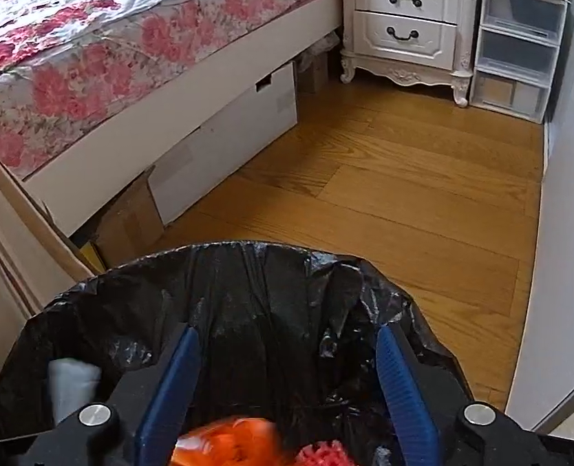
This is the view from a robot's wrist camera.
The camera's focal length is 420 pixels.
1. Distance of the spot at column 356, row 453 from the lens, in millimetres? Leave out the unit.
258
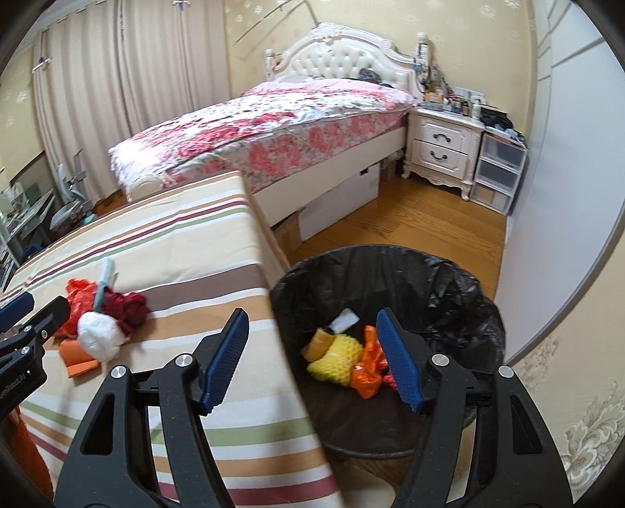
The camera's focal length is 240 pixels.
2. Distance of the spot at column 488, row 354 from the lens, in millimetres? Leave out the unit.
188
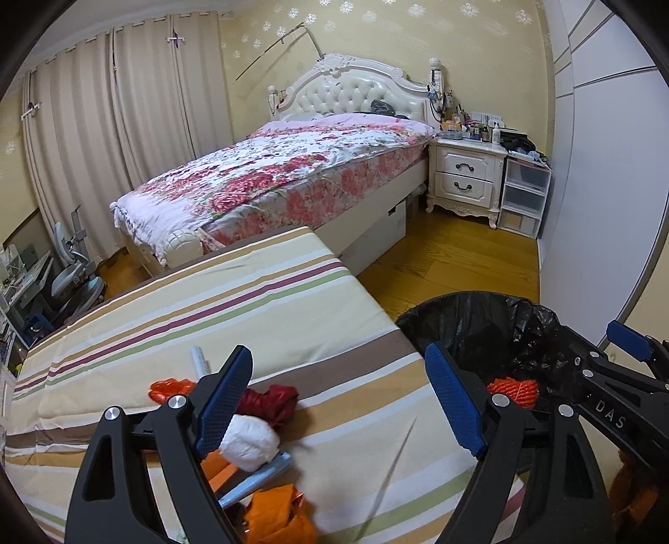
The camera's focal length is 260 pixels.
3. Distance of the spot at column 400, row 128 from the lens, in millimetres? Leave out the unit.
1286
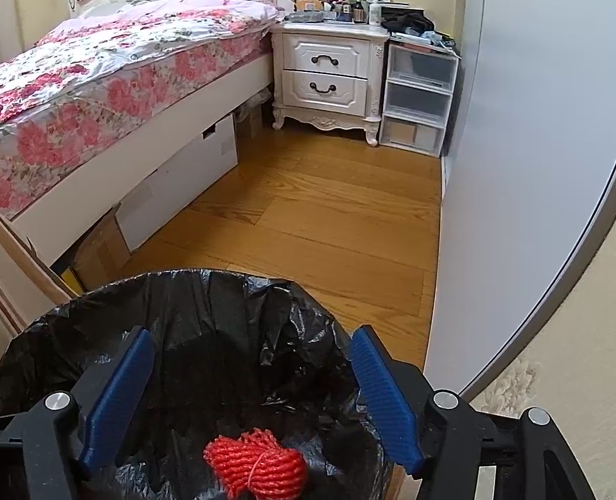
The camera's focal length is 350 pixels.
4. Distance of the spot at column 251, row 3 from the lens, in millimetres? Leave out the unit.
1254
